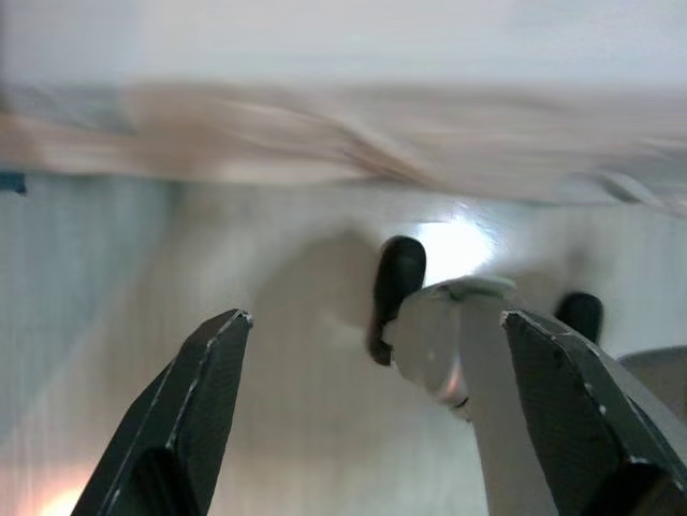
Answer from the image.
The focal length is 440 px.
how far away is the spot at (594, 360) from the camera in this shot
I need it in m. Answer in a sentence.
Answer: The spot at (594, 360) lies at roughly 0.084 m from the camera.
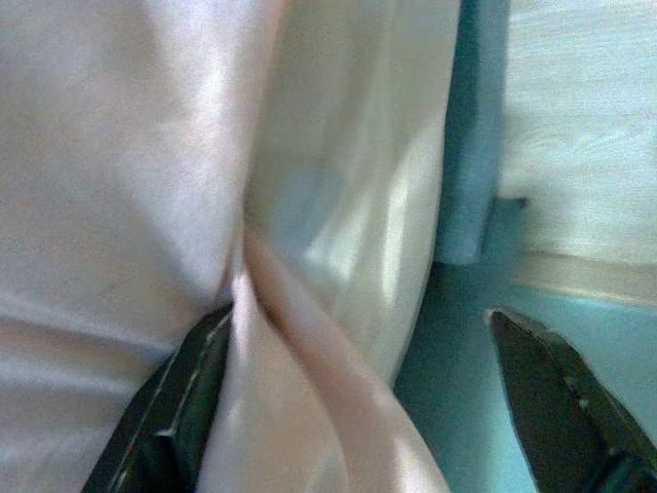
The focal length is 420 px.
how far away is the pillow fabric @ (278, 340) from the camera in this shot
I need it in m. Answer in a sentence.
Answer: The pillow fabric @ (278, 340) lies at roughly 0.100 m from the camera.
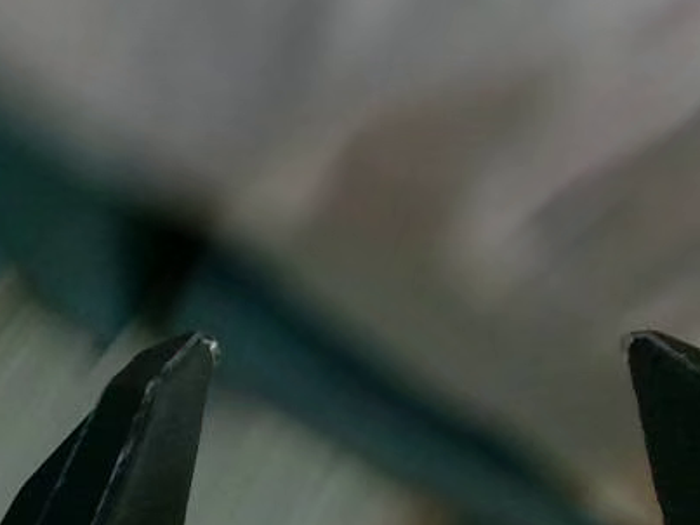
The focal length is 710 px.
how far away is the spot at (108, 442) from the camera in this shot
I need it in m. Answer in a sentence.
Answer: The spot at (108, 442) lies at roughly 0.079 m from the camera.
